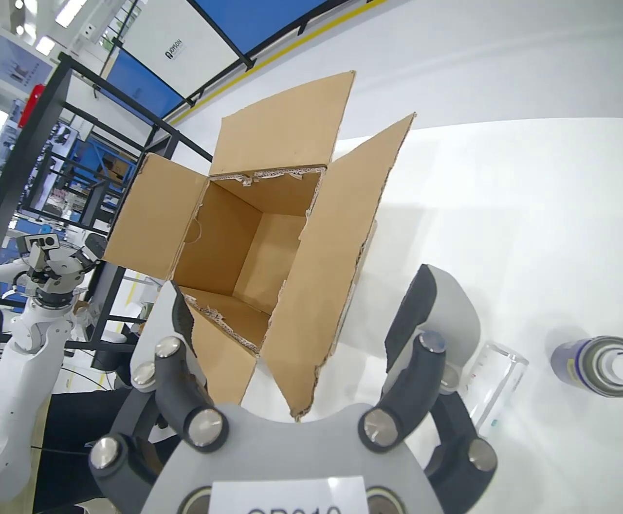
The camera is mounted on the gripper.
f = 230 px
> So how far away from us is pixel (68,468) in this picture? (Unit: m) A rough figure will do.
approximately 0.50 m
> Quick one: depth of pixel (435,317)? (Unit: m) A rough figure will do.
approximately 0.08 m
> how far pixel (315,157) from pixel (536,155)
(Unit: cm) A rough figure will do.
approximately 28 cm
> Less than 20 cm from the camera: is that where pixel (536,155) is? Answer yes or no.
no
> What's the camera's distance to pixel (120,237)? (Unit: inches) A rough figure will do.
approximately 17 in
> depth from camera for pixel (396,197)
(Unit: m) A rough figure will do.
approximately 0.37 m
